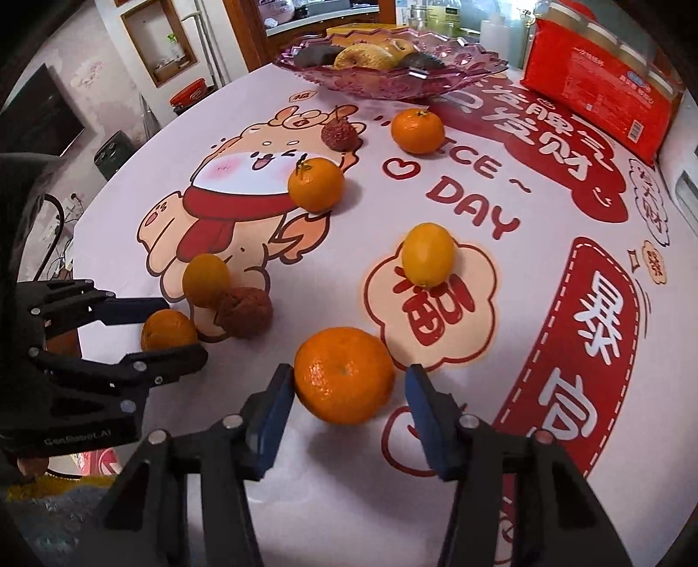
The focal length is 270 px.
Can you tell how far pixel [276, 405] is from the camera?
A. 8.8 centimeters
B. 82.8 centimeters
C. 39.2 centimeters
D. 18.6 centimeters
A.
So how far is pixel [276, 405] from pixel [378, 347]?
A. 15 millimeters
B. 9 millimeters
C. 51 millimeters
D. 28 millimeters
C.
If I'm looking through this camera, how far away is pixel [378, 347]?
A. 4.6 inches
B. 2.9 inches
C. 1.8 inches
A.
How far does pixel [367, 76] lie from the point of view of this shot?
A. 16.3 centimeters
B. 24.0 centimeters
A.
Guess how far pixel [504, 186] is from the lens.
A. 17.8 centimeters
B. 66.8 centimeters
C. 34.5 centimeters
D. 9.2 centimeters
A.
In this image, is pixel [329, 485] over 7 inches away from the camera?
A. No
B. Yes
A.
